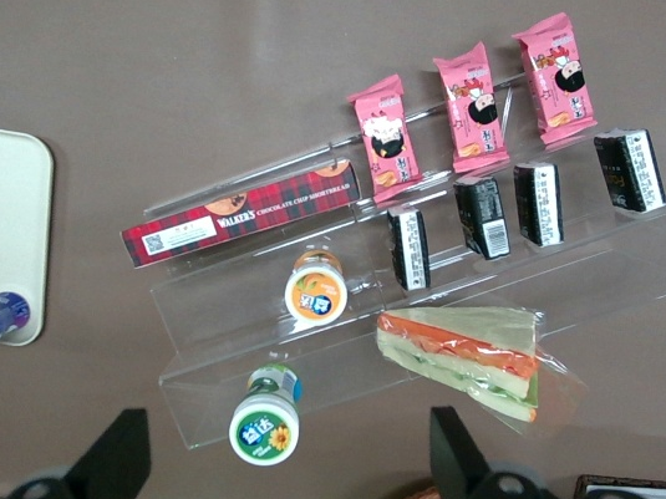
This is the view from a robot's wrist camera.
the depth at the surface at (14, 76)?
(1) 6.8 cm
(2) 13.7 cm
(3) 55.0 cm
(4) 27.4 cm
3
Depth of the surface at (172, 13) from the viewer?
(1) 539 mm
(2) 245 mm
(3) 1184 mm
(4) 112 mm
1
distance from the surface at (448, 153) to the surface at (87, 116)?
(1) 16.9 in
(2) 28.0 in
1
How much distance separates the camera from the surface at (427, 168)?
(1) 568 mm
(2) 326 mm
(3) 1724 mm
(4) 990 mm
1
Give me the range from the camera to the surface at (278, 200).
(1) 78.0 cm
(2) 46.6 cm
2
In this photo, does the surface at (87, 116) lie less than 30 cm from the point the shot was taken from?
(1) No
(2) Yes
1
